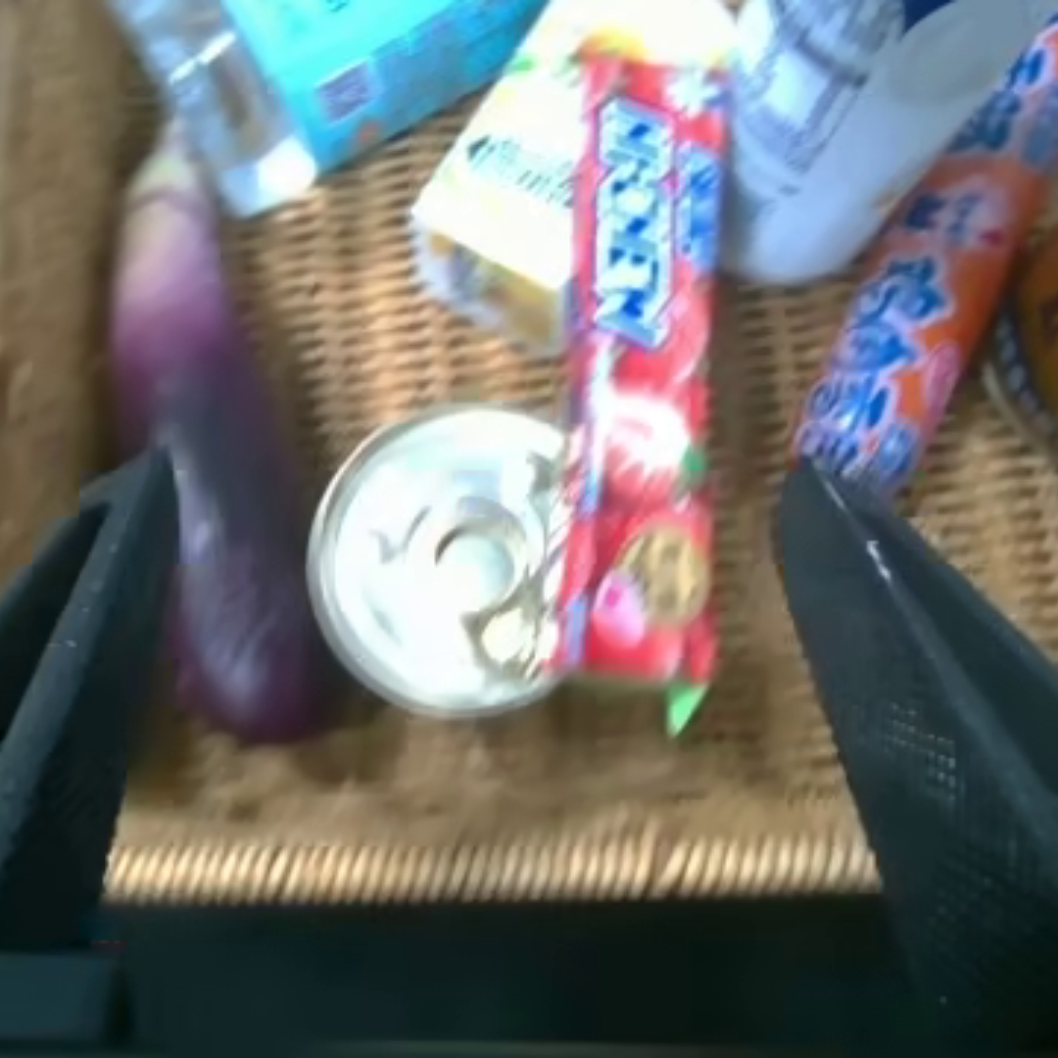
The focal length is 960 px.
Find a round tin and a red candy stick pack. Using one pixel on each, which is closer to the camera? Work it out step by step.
Round tin: at (454, 559), depth ~ 20.6 cm
Red candy stick pack: at (636, 383), depth ~ 18.0 cm
Compare the depths: 18.0 < 20.6
Closer: red candy stick pack
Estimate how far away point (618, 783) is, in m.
0.226
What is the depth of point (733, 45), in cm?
19.4
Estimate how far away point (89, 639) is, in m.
0.091
